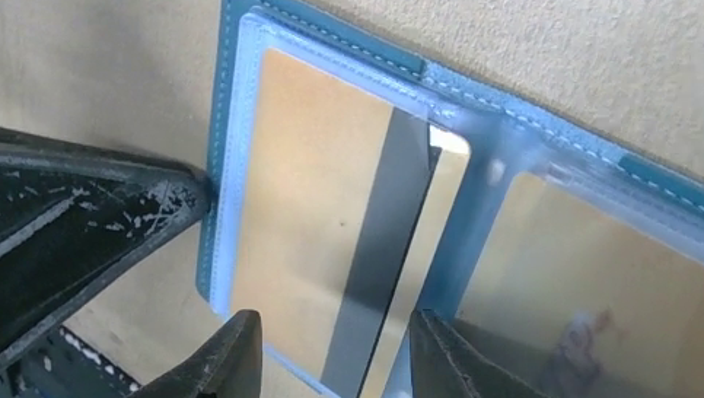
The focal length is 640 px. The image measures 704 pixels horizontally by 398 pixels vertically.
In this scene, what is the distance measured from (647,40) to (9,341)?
16.1 cm

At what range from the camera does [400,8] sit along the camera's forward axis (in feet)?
0.449

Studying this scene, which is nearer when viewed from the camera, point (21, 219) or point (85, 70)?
point (21, 219)

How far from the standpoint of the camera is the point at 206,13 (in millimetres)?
172

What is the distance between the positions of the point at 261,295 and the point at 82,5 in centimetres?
11.0

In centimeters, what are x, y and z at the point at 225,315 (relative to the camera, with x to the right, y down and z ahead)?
(-4.0, 3.6, 19.4)

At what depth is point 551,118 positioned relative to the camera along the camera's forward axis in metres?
0.123

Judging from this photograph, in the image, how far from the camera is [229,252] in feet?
0.604

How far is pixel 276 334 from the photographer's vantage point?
0.600 feet

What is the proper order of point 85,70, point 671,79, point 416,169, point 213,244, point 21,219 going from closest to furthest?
1. point 671,79
2. point 416,169
3. point 21,219
4. point 213,244
5. point 85,70

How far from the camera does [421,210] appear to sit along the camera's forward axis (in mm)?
138

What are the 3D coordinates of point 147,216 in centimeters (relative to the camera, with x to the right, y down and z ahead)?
(-5.6, 0.5, 17.2)

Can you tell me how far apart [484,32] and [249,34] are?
0.185ft

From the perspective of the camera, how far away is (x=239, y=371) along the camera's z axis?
0.356 feet

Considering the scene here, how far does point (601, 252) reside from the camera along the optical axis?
118 millimetres

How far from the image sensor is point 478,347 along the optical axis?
14.0cm

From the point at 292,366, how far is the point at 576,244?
0.097 m

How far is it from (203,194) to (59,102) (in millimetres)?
92

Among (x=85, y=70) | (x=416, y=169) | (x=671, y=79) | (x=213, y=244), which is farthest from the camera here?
(x=85, y=70)

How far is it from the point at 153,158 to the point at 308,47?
82 mm

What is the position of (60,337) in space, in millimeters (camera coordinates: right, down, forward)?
(-147, 70, 310)

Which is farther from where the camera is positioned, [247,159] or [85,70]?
[85,70]

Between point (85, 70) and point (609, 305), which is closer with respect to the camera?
point (609, 305)
